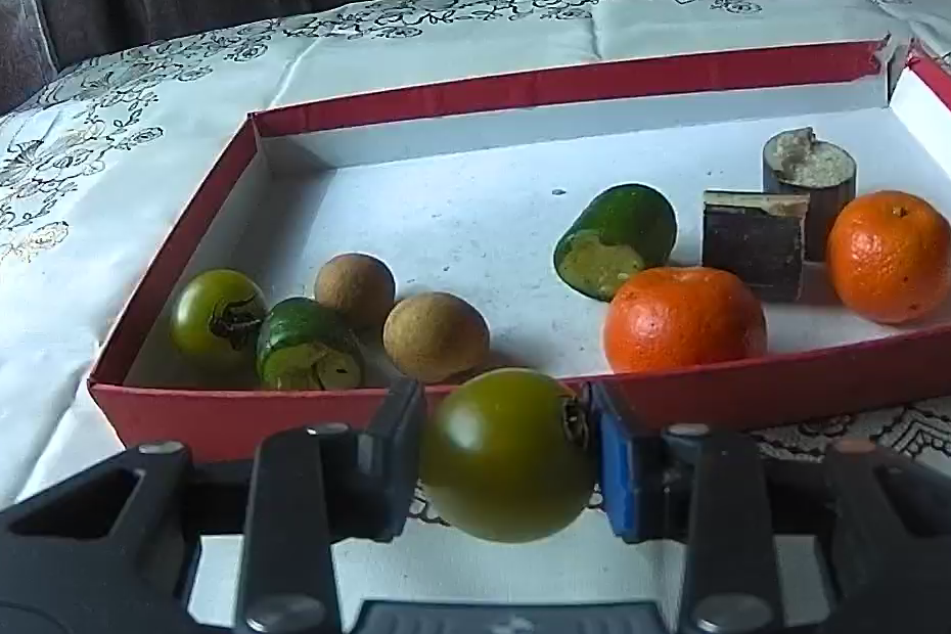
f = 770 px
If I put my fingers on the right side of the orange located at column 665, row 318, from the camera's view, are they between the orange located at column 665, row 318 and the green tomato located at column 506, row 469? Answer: no
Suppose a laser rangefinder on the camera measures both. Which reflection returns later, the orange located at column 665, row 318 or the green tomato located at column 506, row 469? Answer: the orange
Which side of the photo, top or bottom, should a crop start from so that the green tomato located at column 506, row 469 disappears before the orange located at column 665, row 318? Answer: bottom
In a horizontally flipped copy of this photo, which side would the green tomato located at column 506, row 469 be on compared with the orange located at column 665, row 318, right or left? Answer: right
